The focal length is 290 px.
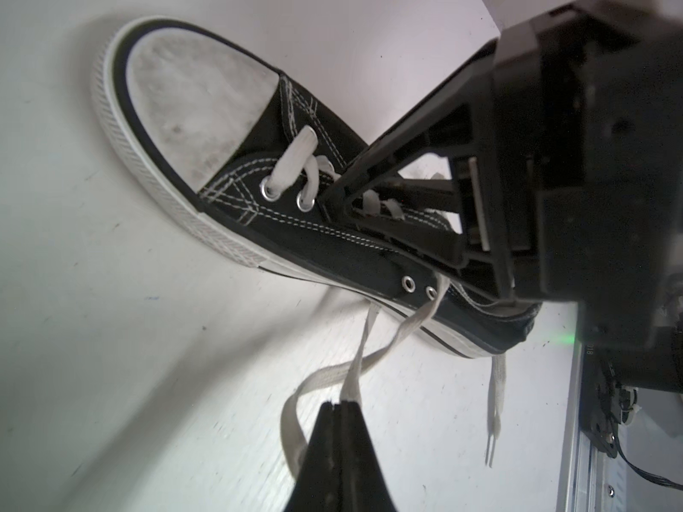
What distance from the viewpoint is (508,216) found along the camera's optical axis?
8.3 centimetres

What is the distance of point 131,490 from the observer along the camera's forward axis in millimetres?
106

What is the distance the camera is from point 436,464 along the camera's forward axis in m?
0.185

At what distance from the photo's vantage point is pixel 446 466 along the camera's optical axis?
19.0cm

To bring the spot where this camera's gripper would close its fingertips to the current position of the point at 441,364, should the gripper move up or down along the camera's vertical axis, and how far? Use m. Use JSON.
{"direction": "down", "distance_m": 0.022}

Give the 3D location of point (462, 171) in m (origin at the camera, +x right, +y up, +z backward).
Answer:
(0.038, 0.025, -0.090)

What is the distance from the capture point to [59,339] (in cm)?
10.1

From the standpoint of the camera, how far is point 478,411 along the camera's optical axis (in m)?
0.216

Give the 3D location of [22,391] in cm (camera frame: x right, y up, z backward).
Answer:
(-10.4, -4.1, -9.5)

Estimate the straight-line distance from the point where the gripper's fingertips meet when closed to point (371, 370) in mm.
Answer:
77

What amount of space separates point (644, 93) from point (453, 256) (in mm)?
67

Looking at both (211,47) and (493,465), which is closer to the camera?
(211,47)

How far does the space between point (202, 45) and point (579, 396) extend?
430 mm

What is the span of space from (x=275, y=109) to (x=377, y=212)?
2.52 inches

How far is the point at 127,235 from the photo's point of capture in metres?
0.114

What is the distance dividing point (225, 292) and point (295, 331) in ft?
0.128

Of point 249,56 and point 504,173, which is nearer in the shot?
point 504,173

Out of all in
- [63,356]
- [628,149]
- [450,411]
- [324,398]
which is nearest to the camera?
[628,149]

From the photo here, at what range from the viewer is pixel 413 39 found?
0.246 m

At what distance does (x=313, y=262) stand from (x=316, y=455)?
7.0 cm

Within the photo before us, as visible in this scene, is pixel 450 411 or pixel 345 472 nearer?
pixel 345 472

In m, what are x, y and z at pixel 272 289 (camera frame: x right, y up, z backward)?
(-0.035, -0.016, -0.144)

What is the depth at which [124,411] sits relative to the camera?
0.108 metres

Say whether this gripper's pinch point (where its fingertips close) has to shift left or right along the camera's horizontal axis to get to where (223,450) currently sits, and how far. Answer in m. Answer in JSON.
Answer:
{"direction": "left", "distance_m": 0.051}

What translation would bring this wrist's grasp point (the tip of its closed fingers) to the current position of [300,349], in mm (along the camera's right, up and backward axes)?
(-22, 5, -52)

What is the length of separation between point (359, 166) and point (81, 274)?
0.109 m

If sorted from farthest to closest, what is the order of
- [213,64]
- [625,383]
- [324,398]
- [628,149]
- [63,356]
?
[625,383], [324,398], [213,64], [63,356], [628,149]
